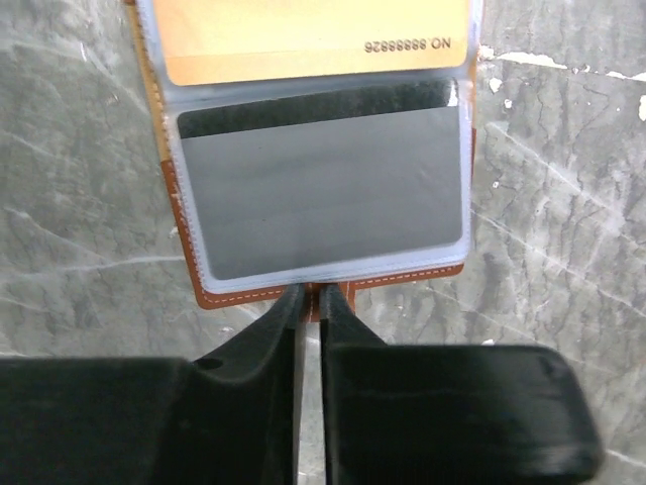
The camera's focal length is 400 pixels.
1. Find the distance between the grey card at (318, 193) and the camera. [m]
The grey card at (318, 193) sits about 0.124 meters away.
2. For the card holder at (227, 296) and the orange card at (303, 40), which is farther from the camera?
The card holder is more distant.
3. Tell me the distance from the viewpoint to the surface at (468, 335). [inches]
6.9 inches from the camera.
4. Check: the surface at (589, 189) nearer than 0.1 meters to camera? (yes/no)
No.
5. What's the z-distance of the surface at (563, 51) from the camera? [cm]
Estimated at 13.2 centimeters.
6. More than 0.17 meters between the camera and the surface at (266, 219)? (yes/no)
No.
